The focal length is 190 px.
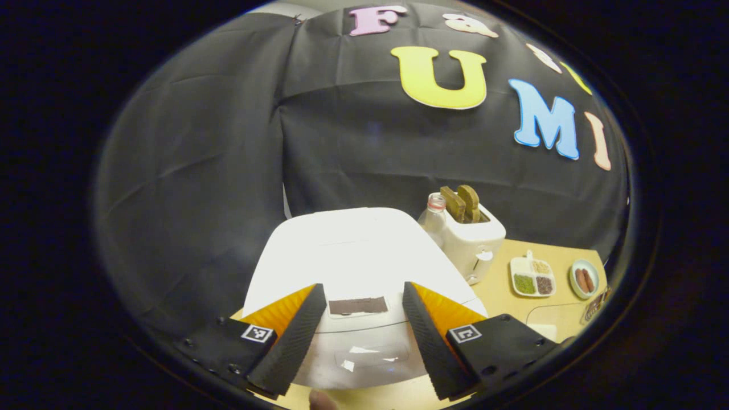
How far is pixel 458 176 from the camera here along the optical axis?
1.850 feet

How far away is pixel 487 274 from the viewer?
38.2 centimetres

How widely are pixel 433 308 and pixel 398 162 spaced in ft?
1.887

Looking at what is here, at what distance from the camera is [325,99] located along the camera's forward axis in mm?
577

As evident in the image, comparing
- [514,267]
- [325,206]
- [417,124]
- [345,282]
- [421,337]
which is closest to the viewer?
[421,337]

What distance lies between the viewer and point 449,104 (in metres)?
0.459

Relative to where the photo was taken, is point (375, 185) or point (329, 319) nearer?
point (329, 319)

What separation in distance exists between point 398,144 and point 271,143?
0.529m

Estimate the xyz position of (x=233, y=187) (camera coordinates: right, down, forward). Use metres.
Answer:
(-0.488, -0.087, 0.541)

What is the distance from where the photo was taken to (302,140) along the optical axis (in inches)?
26.69

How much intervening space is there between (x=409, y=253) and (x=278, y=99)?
0.876m

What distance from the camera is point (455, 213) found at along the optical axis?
1.244 feet

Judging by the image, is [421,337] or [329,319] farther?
[329,319]

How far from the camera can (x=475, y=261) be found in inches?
12.64

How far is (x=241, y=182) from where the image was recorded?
0.570 meters

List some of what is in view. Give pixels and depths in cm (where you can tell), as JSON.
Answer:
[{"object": "clear latch button", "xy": [373, 357]}, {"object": "dark panel", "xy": [357, 306], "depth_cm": 13.6}, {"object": "white rice cooker", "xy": [347, 256], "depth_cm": 20.6}]

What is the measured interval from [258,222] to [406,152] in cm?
65.4

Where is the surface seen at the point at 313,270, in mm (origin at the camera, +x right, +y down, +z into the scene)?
(-58, 78, 183)
